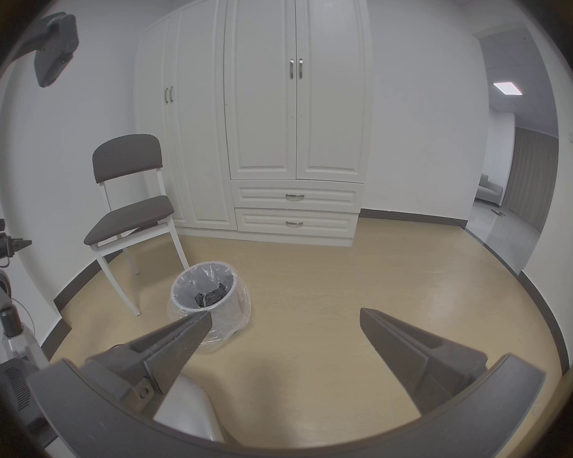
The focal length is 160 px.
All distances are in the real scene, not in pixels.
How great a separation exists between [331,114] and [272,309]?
98.5cm

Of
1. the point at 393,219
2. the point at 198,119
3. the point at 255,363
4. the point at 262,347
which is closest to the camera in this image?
the point at 255,363

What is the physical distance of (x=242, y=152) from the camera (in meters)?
0.864

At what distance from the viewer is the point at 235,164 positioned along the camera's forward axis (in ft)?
2.948

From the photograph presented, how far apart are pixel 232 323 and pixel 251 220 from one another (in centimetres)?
70.9

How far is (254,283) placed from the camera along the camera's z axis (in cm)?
80.3

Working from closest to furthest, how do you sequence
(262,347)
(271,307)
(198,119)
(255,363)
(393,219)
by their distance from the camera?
(255,363), (262,347), (271,307), (198,119), (393,219)

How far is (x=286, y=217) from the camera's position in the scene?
3.365ft

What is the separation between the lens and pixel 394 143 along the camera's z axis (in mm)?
1160

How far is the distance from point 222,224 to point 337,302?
2.943 feet

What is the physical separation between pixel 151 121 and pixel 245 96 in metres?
0.723

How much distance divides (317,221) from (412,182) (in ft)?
3.668

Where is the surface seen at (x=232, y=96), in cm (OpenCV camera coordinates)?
(-29.0, -73.0, 70.9)

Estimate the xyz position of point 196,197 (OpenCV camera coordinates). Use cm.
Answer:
(-62.7, -22.2, 103.6)

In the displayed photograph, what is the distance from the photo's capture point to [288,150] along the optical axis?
2.728 feet

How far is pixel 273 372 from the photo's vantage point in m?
0.429

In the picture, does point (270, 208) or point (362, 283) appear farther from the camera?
point (270, 208)

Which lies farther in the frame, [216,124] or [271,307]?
[216,124]

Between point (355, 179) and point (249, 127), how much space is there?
65.8 cm

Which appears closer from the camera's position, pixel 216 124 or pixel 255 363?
pixel 255 363

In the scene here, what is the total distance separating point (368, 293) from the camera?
727 mm

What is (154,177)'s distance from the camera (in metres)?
0.981

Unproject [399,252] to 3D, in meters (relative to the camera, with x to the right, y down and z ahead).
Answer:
(0.809, 0.163, 1.013)
